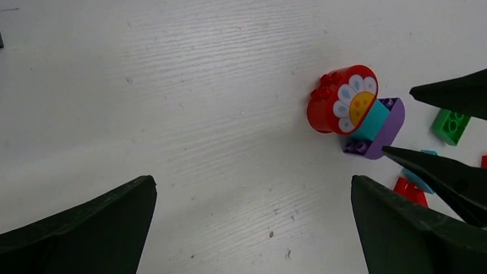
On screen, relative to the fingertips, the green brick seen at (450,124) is higher.
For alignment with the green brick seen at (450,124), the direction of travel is right.
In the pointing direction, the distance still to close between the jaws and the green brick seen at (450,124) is 16.0 centimetres.
